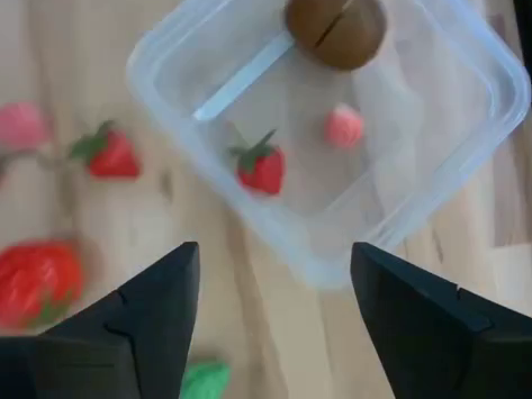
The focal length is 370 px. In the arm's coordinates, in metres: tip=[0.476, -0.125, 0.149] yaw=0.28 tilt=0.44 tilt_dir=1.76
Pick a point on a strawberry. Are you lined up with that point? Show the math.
Strawberry: pixel (263, 164)
Going straight down, the gripper lands at: (258, 239)
Error right in the picture ≈ 0.003 m
Error up in the picture ≈ 0.052 m
Picture right, in the arm's axes = (cos(yaw), sin(yaw)) = (cos(0.28), sin(0.28)) = (0.961, 0.276)
Picture up, in the arm's axes = (-sin(yaw), cos(yaw)) = (-0.276, 0.961)
Move = error right · picture right + error up · picture up = 0.003 · (0.961, 0.276) + 0.052 · (-0.276, 0.961) = (-0.011, 0.051) m
New position = tip + move = (0.476, -0.125) + (-0.011, 0.051) = (0.465, -0.074) m
Length of the move = √((-0.011)² + 0.051²) = 0.052 m
Lined up (within 0.02 m)? 0.052 ≥ 0.02, so no
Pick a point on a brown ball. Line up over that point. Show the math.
Brown ball: pixel (333, 21)
Going straight down, the gripper lands at: (258, 239)
Error right in the picture ≈ 0.046 m
Error up in the picture ≈ 0.141 m
Picture right, in the arm's axes = (cos(yaw), sin(yaw)) = (cos(0.28), sin(0.28)) = (0.961, 0.276)
Picture up, in the arm's axes = (-sin(yaw), cos(yaw)) = (-0.276, 0.961)
Move = error right · picture right + error up · picture up = 0.046 · (0.961, 0.276) + 0.141 · (-0.276, 0.961) = (0.005, 0.148) m
New position = tip + move = (0.476, -0.125) + (0.005, 0.148) = (0.481, 0.023) m
Length of the move = √(0.005² + 0.148²) = 0.148 m
Lined up already (within 0.02 m)? 0.148 ≥ 0.02, so no
